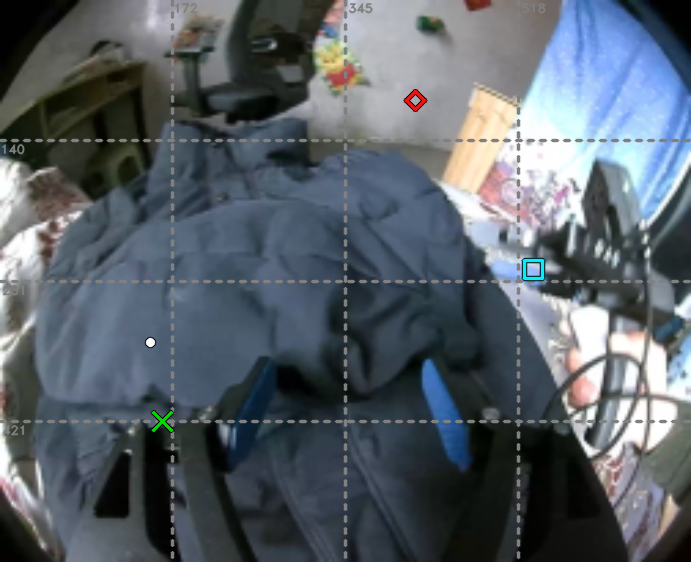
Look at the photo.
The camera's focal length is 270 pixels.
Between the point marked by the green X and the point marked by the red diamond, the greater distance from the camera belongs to the point marked by the red diamond.
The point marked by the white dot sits 12.2 cm from the camera.
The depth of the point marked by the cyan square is 19.7 cm.
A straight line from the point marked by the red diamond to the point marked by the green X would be 217.5 cm long.
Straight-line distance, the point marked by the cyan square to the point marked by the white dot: 30.0 cm.
